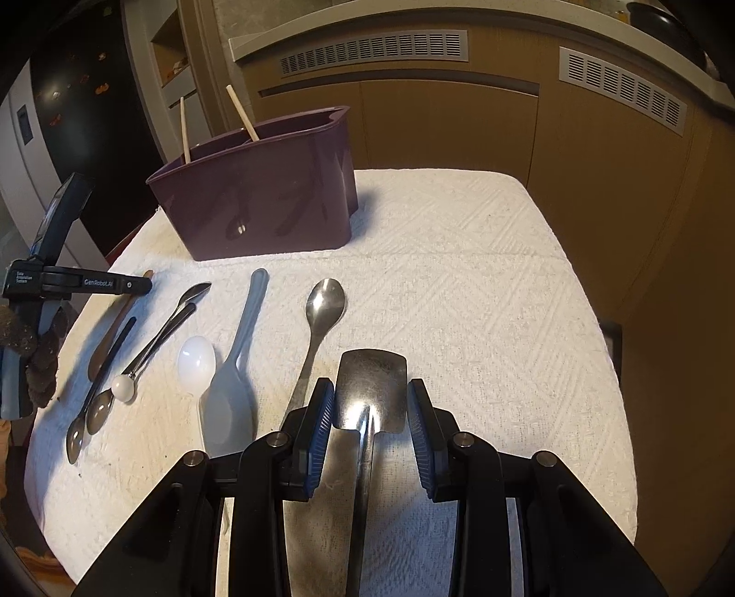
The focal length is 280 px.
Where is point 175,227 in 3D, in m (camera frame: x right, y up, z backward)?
(-0.192, 0.083, -0.223)

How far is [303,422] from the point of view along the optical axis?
8.5 centimetres

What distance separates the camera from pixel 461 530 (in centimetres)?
4.7

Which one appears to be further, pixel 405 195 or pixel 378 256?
pixel 405 195

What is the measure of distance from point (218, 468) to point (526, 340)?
0.174 metres

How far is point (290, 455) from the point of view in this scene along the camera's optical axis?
0.237ft

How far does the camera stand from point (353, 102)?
614mm

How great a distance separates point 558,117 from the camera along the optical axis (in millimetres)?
372

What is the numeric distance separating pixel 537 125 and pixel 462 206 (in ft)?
1.355

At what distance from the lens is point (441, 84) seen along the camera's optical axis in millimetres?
465

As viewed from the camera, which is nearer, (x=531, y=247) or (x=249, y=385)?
(x=249, y=385)

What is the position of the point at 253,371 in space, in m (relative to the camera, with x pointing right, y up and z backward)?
(-0.074, -0.038, -0.168)

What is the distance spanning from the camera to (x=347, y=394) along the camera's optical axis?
11.7cm

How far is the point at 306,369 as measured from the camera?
0.544 feet

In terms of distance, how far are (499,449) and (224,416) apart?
0.482 ft

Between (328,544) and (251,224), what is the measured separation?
9.19 inches

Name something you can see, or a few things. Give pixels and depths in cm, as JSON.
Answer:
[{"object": "purple utensil holder", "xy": [262, 198], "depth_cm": 19.6}, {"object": "flat steel spatula", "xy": [371, 391], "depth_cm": 11.7}, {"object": "white spoon", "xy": [196, 358], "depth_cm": 17.2}, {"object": "steel spoon", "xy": [322, 317], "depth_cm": 18.5}, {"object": "grey spoon", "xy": [228, 409], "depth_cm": 13.5}]

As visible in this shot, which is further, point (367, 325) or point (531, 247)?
point (531, 247)
